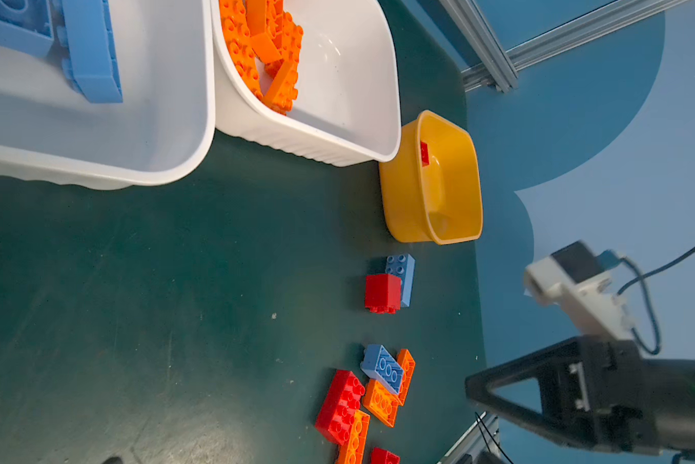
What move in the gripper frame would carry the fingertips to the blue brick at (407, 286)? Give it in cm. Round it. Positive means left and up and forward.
(-14, -14, 32)
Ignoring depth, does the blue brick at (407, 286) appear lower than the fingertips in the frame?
no
